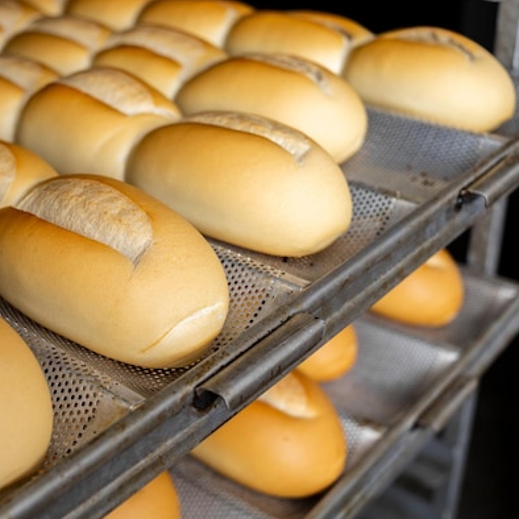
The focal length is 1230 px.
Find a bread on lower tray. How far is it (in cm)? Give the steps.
Pixel: (281, 441)
Endpoints: (195, 457), (341, 426)
Span in pixels = sqrt((341 - 195)^2 + (457 - 426)^2) = 149 px
Real span: about 8.4 cm
Distance from the camera = focal length * real span / span in pixels = 1230 * 8.4 / 149 = 69.3 cm
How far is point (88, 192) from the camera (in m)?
0.62
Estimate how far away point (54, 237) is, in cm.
60.1
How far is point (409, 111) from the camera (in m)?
0.76
